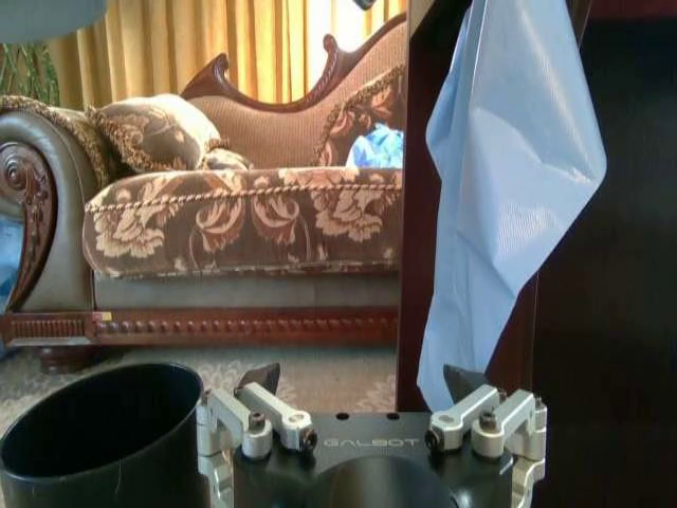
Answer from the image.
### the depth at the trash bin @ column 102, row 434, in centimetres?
The camera is 53.4 cm from the trash bin @ column 102, row 434.

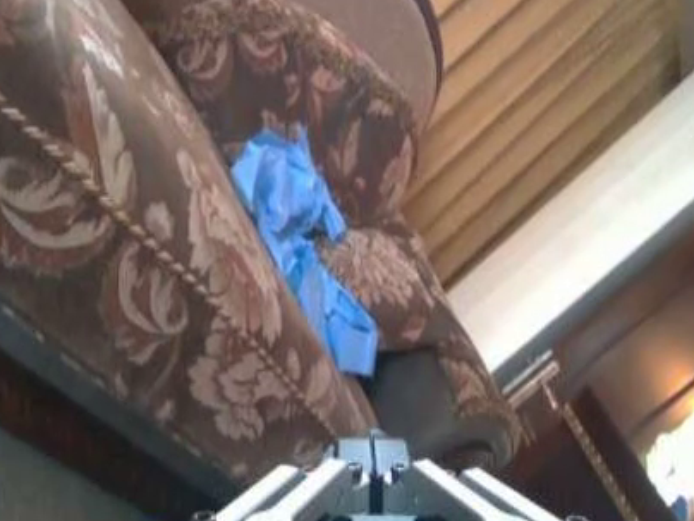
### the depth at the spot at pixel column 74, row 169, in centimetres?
The camera is 63.4 cm from the spot at pixel column 74, row 169.

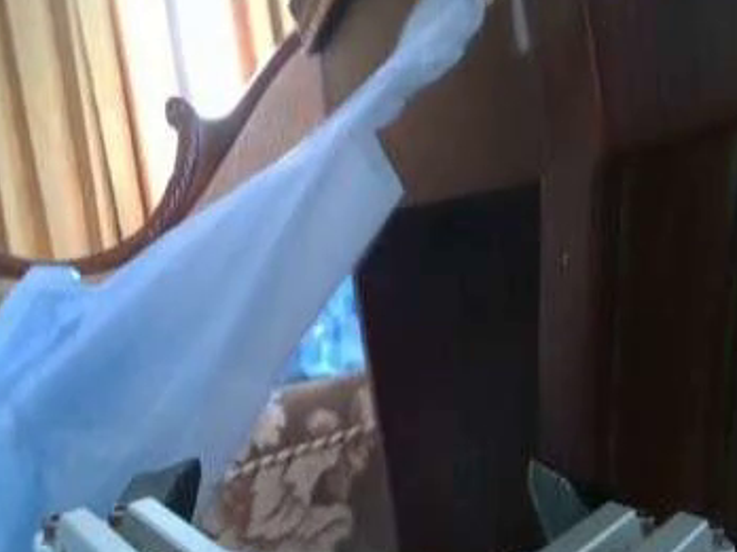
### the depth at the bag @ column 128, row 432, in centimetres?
The camera is 23.3 cm from the bag @ column 128, row 432.

